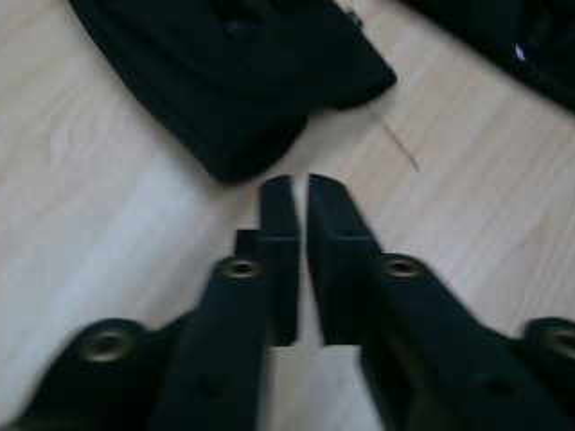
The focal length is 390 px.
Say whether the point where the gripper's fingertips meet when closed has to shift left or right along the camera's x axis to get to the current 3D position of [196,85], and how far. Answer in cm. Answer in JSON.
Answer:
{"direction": "left", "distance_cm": 3.8}

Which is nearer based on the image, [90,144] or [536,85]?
[90,144]

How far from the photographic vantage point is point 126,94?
15.1 centimetres

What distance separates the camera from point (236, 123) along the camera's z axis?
0.124m

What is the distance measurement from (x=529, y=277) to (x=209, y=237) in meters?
0.114

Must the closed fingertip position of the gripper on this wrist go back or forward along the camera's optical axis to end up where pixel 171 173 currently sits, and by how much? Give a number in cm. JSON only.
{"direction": "forward", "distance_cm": 2.8}

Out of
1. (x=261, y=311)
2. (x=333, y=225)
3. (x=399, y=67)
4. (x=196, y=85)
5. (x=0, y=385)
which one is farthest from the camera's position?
(x=399, y=67)

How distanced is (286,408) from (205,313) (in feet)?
0.223

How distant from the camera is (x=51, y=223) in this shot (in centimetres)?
12.8

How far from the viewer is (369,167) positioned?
0.151 metres

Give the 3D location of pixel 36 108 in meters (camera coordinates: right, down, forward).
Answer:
(-0.095, -0.041, 0.144)

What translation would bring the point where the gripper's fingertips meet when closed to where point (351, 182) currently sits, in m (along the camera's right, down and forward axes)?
(0.018, -0.015, 0.036)

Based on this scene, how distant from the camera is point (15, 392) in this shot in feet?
0.355

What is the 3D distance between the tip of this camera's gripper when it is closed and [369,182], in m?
0.047

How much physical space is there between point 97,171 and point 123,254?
0.109ft

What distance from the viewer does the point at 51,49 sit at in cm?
15.5

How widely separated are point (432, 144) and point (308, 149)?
51mm

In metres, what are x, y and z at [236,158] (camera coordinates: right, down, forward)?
(-0.016, -0.018, 0.124)

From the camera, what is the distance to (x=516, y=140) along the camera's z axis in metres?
0.166

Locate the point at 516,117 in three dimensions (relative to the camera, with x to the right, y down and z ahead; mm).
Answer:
(99, -42, 171)

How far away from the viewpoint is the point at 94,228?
0.129 meters

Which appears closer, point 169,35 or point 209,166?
point 209,166

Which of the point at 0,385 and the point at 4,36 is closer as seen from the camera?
the point at 0,385

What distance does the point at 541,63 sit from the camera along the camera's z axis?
6.94 inches

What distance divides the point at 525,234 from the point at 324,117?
0.088m

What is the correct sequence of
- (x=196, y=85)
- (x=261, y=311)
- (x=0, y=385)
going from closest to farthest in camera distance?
(x=261, y=311) < (x=0, y=385) < (x=196, y=85)

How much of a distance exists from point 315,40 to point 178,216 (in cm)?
8.9
